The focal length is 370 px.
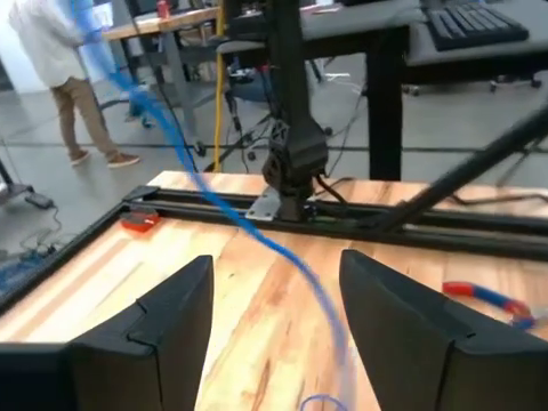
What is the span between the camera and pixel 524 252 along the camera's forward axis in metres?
0.478

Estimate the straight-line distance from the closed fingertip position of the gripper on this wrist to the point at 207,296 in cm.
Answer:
2.4

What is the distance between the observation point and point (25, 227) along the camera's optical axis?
91.92 inches

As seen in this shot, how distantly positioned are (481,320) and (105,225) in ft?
2.360

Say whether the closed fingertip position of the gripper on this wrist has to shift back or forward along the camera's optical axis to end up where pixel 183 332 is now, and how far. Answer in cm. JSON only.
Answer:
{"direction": "back", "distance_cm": 3.9}

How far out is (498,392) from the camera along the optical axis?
5.1 cm

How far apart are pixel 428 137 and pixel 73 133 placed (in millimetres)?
2820

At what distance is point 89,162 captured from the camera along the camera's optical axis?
10.525 feet

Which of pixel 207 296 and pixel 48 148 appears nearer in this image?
pixel 207 296

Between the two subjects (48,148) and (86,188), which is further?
(48,148)

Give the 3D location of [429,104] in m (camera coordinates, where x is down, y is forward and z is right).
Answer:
(-0.798, 3.031, 1.221)

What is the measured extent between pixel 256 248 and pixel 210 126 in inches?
106.95

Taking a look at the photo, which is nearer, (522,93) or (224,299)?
(224,299)

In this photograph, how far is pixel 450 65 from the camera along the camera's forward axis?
0.779 metres

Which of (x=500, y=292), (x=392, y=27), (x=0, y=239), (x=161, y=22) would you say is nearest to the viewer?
(x=500, y=292)

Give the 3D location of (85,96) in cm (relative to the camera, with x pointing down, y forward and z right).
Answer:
(-88.5, 286.6, -153.2)

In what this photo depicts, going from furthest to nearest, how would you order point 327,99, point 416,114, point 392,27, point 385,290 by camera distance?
1. point 327,99
2. point 416,114
3. point 392,27
4. point 385,290

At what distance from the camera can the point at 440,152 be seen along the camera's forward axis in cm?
230.7

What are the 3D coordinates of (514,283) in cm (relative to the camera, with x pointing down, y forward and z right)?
(9.2, 45.4, 27.9)

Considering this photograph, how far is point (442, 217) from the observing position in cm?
54.5

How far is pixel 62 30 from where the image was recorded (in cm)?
257.1

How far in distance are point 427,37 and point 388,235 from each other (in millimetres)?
586

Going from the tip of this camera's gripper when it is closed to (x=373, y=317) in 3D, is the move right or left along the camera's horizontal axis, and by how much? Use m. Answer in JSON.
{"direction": "right", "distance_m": 0.022}

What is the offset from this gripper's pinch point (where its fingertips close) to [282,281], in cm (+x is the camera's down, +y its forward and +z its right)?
(8.4, 39.8, 1.0)

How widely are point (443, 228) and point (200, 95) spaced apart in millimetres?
2979

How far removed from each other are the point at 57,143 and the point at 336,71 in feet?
9.796

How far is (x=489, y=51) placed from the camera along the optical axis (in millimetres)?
745
